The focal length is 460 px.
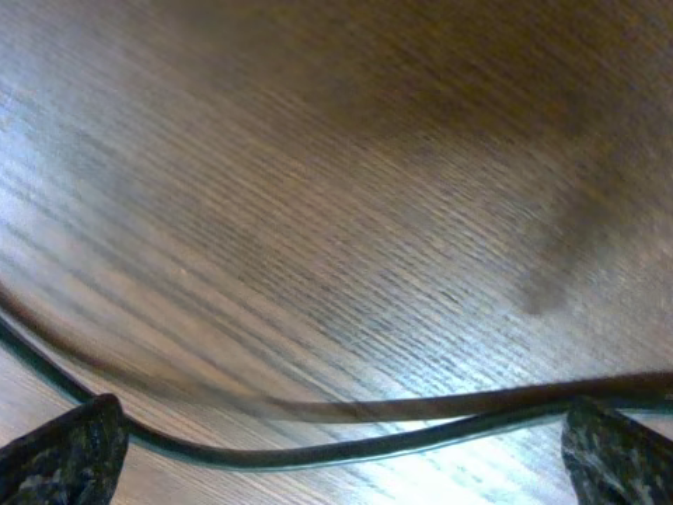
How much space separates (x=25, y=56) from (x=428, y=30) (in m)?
0.093

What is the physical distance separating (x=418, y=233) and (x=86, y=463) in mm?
82

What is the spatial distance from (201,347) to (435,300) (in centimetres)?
6.7

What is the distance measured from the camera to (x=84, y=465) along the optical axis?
0.267 feet

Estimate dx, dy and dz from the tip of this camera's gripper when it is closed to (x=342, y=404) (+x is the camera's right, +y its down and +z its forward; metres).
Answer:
(0.000, 0.009, 0.035)

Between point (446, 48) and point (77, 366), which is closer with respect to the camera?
point (446, 48)

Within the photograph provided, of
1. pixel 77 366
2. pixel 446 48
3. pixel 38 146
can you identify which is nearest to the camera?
pixel 446 48

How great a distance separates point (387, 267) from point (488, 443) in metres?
0.060

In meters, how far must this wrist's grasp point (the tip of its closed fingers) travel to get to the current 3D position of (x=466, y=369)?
0.041

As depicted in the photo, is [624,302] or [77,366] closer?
[624,302]

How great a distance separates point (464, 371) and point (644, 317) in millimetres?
45

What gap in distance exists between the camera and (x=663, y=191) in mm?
97

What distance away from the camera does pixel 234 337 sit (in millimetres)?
127

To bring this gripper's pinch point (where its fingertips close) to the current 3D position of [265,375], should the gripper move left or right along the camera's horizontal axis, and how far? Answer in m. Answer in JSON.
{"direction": "left", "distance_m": 0.022}

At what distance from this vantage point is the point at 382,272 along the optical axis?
11.4cm

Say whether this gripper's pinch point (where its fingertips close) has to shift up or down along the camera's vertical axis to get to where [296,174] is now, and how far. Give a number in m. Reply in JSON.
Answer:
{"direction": "up", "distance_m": 0.053}

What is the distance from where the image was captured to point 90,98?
10.9cm

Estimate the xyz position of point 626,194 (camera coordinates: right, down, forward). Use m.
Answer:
(0.064, -0.013, 0.099)

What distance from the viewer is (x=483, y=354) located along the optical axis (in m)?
0.118

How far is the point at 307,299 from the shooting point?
119 mm

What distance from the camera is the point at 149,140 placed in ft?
0.362

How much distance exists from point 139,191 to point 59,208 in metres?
0.024

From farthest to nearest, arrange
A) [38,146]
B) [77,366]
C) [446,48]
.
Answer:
[77,366]
[38,146]
[446,48]

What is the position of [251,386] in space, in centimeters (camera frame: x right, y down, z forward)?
(-2.4, 3.9, 13.2)

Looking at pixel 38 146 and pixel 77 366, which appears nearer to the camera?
pixel 38 146

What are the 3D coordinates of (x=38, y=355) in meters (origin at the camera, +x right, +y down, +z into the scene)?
(-0.090, 0.031, 0.139)

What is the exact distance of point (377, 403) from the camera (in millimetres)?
128
